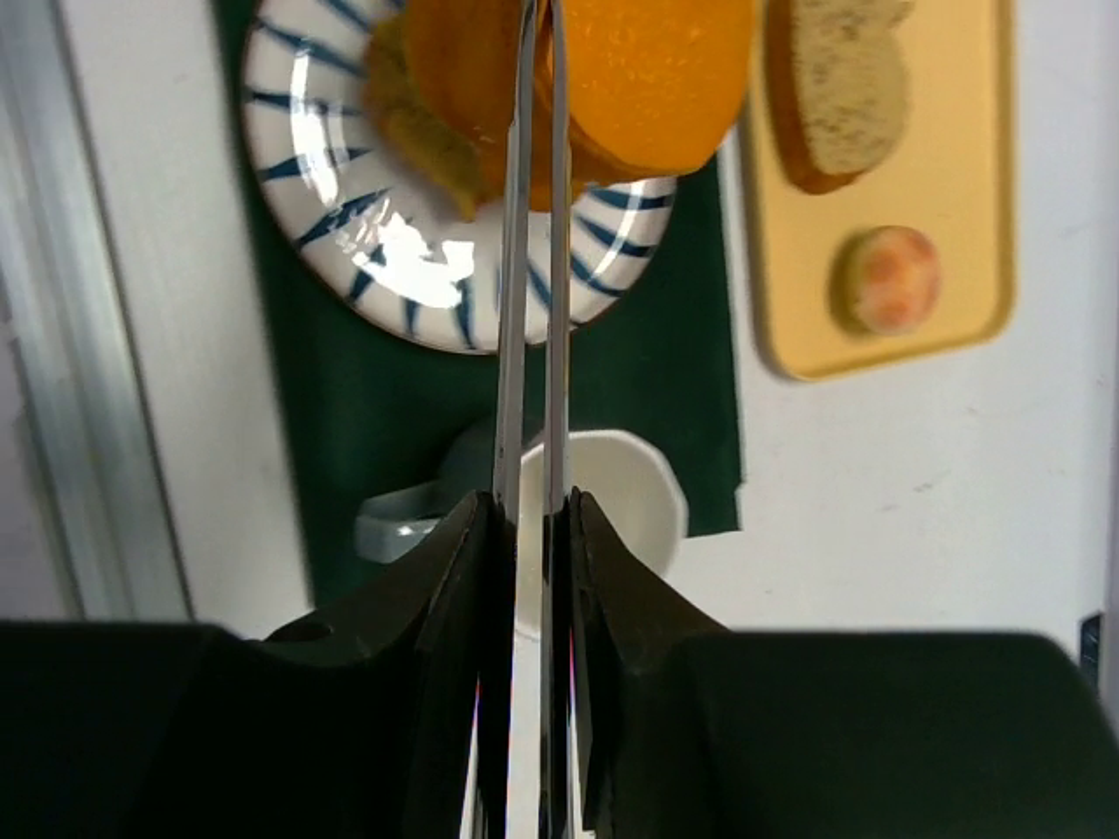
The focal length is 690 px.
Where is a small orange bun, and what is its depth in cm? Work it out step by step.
Pixel: (892, 278)
Edges: (892, 226), (892, 334)
Span in the image = 334 − 226 = 108 px
True span ≈ 6.5 cm
Depth = focal length × true span ÷ span in the image = 690 × 6.5 ÷ 108 = 41.5 cm
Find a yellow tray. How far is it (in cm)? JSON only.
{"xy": [946, 184], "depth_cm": 45.8}
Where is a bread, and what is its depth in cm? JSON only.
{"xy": [836, 77], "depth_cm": 38.1}
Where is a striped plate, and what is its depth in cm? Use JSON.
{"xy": [368, 222], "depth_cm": 30.4}
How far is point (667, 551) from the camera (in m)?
0.265
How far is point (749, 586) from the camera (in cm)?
43.7
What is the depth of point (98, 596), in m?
0.294
